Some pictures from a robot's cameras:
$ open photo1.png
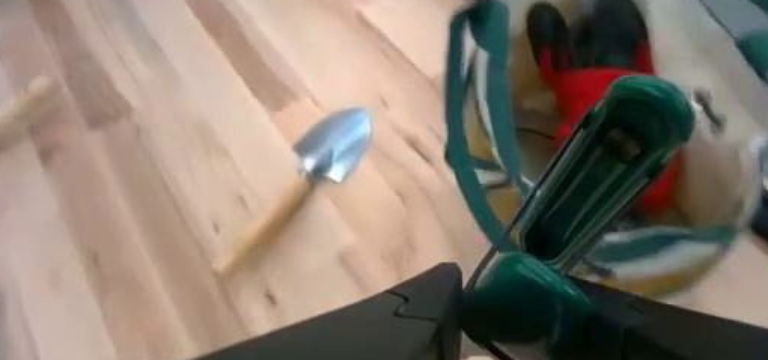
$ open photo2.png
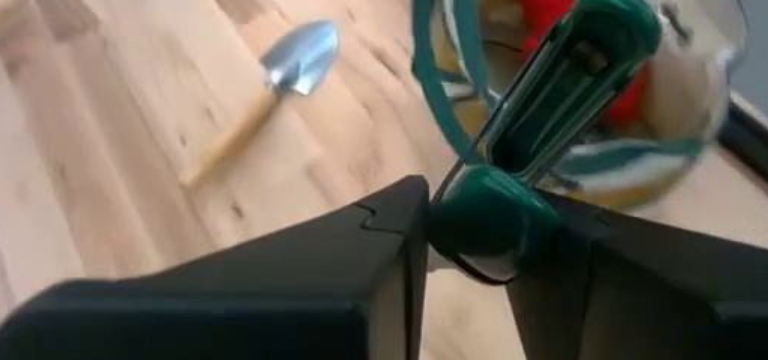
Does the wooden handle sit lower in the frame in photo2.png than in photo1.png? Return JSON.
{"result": "no"}
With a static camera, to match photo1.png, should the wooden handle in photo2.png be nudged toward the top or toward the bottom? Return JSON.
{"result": "toward the bottom"}
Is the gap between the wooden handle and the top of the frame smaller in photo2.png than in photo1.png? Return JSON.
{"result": "yes"}
